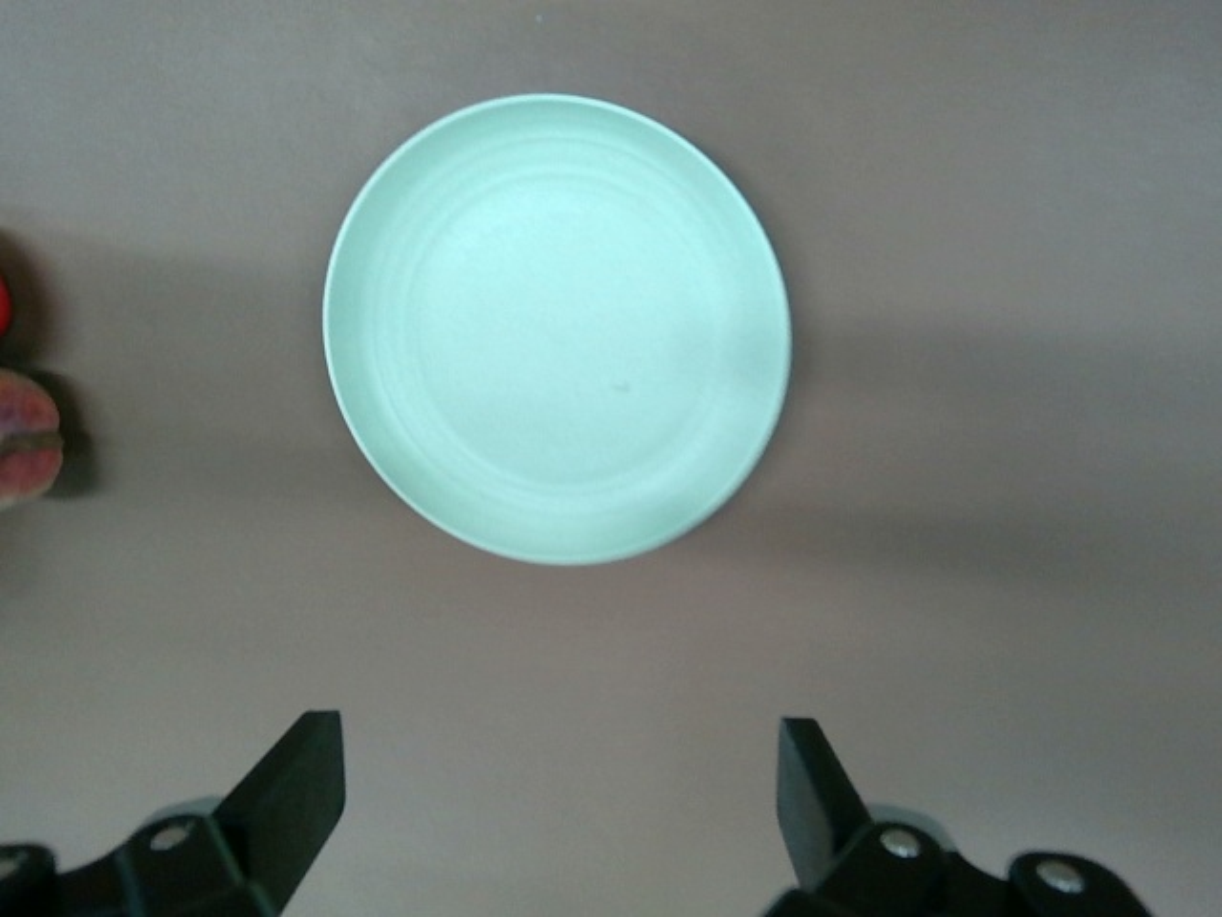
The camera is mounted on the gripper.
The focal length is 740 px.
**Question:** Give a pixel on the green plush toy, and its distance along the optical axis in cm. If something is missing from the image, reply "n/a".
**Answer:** n/a

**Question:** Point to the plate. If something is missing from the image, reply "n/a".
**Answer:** (x=554, y=325)

